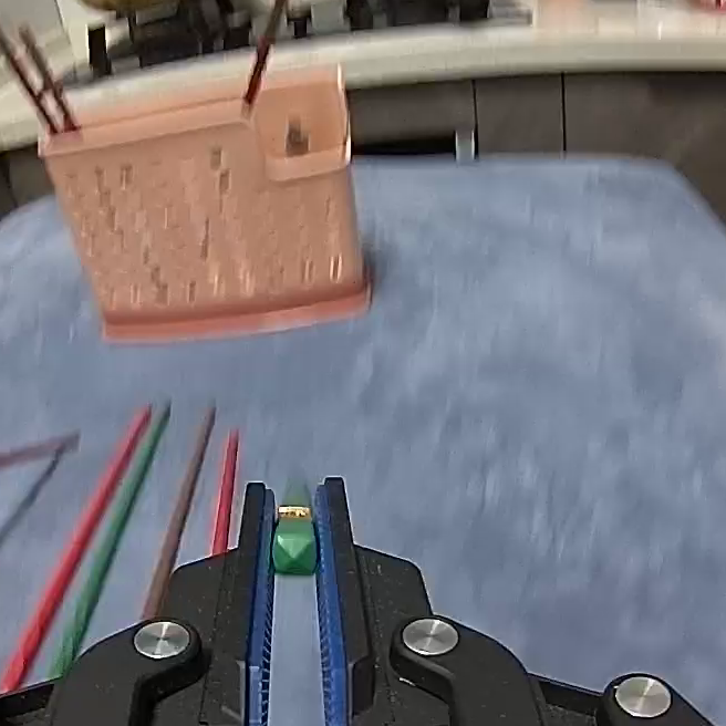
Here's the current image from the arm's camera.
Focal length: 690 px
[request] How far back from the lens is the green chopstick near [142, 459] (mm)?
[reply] 362 millimeters
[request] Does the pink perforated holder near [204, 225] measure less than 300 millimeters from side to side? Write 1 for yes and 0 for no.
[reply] 1
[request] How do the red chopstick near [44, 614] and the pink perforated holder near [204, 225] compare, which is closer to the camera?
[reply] the red chopstick
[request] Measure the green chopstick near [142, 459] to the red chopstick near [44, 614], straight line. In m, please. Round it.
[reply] 0.10 meters
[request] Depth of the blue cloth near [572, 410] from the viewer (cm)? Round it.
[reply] 34 centimeters
